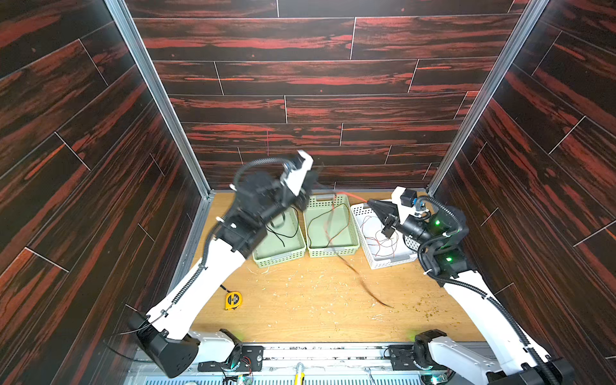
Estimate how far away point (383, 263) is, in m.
0.92
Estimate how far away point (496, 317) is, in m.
0.44
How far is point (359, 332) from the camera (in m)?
0.81
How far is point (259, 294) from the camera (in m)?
0.89
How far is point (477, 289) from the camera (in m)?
0.47
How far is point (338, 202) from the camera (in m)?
1.12
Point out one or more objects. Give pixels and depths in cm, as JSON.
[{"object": "yellow tape measure", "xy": [233, 299], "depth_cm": 85.9}]
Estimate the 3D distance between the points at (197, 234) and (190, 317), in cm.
71.2
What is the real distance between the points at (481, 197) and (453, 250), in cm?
49.2
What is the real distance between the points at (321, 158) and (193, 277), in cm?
81.2
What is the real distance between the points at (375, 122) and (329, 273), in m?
0.63
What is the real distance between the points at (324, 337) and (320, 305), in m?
0.11
